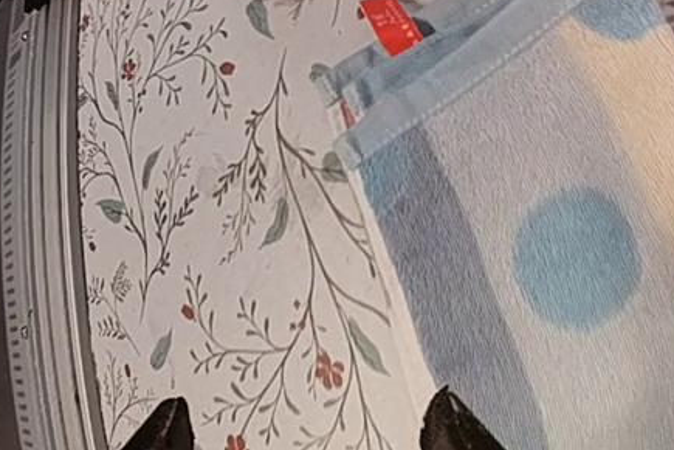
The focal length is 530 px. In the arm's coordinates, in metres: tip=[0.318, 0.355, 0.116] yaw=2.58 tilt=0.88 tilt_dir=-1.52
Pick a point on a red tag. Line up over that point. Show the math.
Red tag: pixel (394, 25)
Where the gripper would land: (461, 353)
Offset right in the picture ≈ -0.016 m
Offset up in the picture ≈ 0.123 m
Picture right, in the arm's axes = (cos(yaw), sin(yaw)) = (cos(2.58), sin(2.58)) = (-0.846, 0.533)
Picture up, in the arm's axes = (-sin(yaw), cos(yaw)) = (-0.533, -0.846)
Move = offset right × picture right + offset up × picture up = -0.016 × (-0.846, 0.533) + 0.123 × (-0.533, -0.846) = (-0.052, -0.113) m
Target = tip + move = (0.318, 0.355) + (-0.052, -0.113) = (0.266, 0.242) m
Distance to move = √((-0.052)² + (-0.113)²) = 0.124 m
Lined up already (within 0.02 m)? 0.124 ≥ 0.02, so no
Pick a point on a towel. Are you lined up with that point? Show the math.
Towel: pixel (580, 261)
Where the gripper would land: (461, 353)
Offset right in the picture ≈ 0.043 m
Offset up in the picture ≈ 0.028 m
Picture right, in the arm's axes = (cos(yaw), sin(yaw)) = (cos(2.58), sin(2.58)) = (-0.846, 0.533)
Picture up, in the arm's axes = (-sin(yaw), cos(yaw)) = (-0.533, -0.846)
Move = offset right × picture right + offset up × picture up = 0.043 × (-0.846, 0.533) + 0.028 × (-0.533, -0.846) = (-0.051, -0.001) m
Target = tip + move = (0.318, 0.355) + (-0.051, -0.001) = (0.267, 0.354) m
Distance to move = √((-0.051)² + (-0.001)²) = 0.051 m
Lined up (within 0.02 m)? 0.051 ≥ 0.02, so no
